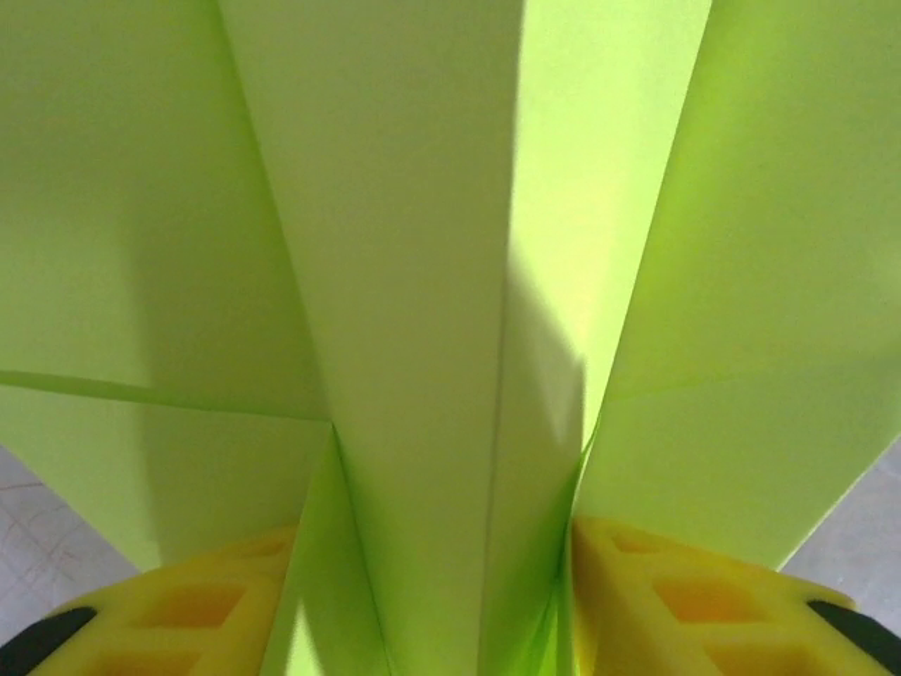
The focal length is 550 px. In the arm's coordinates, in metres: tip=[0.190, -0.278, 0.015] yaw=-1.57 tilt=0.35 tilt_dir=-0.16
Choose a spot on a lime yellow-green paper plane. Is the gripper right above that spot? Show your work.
Lime yellow-green paper plane: pixel (424, 282)
Where the gripper would land: (447, 548)
Gap right in the image ≈ -0.003 m
Gap up in the image ≈ 0.045 m
Image right, in the arm's axes = (cos(yaw), sin(yaw)) = (cos(-1.57), sin(-1.57)) = (0.001, -1.000)
Image up, in the arm's axes = (-sin(yaw), cos(yaw)) = (1.000, 0.001)
Move = gap right × image right + gap up × image up = -0.003 × (0.001, -1.000) + 0.045 × (1.000, 0.001) = (0.045, 0.003) m
Target = tip + move = (0.190, -0.278) + (0.045, 0.003) = (0.235, -0.275) m
Distance to move = √(0.045² + 0.003²) = 0.045 m
Lined up (within 0.02 m)? 0.045 ≥ 0.02, so no
